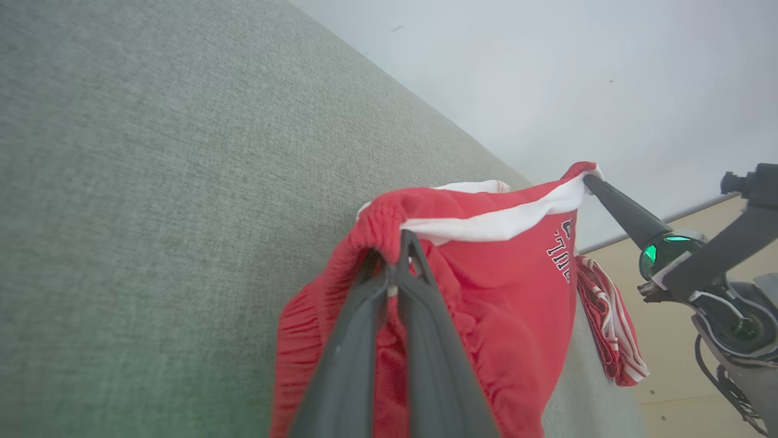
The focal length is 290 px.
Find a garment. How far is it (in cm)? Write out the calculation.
Position in the image: (609, 318)
Endpoints: (588, 258), (631, 385)
Size in pixels = sqrt((631 - 588)**2 + (385 - 258)**2) = 134 px
Actual size ~ 17.1 cm
Distance = focal length * actual size / size in pixels = 290 * 17.1 / 134 = 37.0 cm
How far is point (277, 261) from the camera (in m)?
0.129
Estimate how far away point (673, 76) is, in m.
0.569
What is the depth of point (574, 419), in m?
0.274
